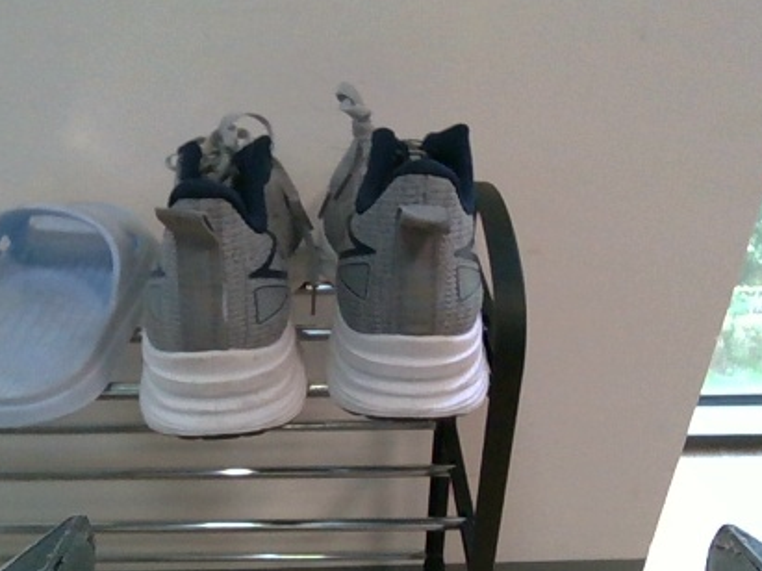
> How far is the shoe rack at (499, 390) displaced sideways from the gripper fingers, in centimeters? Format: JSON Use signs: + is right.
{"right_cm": 6.5}
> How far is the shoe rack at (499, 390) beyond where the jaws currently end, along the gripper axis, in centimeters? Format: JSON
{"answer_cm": 22.2}
